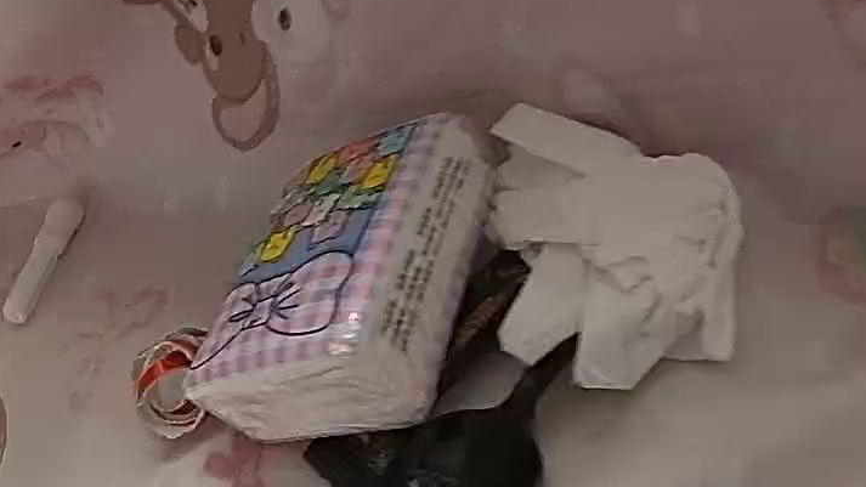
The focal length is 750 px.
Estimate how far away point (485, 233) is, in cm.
17.0
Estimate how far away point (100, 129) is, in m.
0.223
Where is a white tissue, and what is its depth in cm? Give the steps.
Position in the image: (628, 237)
Edge pixels: (501, 244), (737, 253)
Size in the image = sqrt((737 - 501)^2 + (253 - 244)^2) = 236 px
Physical size: about 5.2 cm
Depth = focal length * physical size / size in the image = 750 * 5.2 / 236 = 16.5 cm
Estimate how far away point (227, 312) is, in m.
0.155
